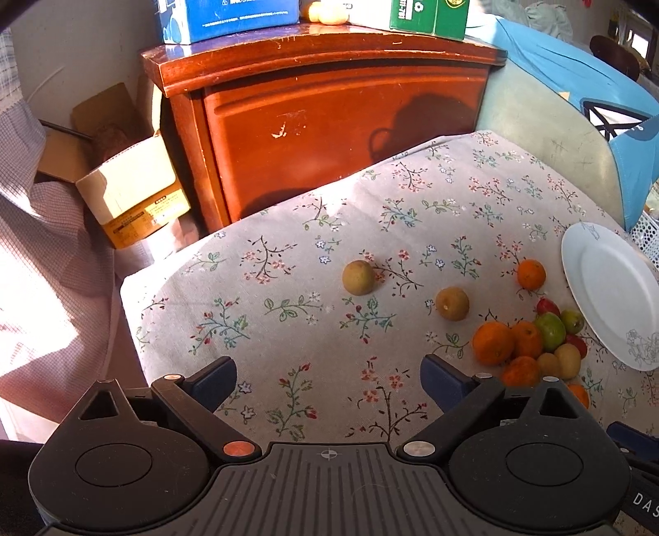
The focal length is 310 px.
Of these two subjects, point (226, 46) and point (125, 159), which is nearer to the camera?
point (226, 46)

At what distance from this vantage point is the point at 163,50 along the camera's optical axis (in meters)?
0.22

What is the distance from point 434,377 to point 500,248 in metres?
0.22

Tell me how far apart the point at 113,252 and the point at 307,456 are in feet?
1.45

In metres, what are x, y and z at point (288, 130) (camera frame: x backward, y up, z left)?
(-0.271, 0.151, 0.041)

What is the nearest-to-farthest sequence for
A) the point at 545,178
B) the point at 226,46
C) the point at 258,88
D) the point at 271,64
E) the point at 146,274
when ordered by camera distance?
the point at 226,46 < the point at 271,64 < the point at 258,88 < the point at 146,274 < the point at 545,178

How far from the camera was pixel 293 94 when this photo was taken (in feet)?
0.80

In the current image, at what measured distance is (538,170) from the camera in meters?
0.37

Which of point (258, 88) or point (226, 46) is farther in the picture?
point (258, 88)

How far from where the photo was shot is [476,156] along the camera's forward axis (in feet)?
1.26

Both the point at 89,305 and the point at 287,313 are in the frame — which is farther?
the point at 89,305

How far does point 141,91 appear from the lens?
0.40 metres

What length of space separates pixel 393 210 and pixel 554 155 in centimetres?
32.9

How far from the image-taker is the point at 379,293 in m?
0.25

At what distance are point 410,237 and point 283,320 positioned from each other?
0.15 meters

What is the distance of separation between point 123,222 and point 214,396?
357mm

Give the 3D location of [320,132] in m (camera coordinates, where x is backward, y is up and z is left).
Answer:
(-0.294, 0.160, 0.010)

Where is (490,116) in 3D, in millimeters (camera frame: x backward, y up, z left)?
(-431, 299, -283)

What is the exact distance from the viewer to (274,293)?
0.25 metres

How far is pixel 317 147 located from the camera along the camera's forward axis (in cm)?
30.6

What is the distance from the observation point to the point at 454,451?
0.06 m

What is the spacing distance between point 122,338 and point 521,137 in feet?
2.38

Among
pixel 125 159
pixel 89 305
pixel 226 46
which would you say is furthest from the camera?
pixel 89 305
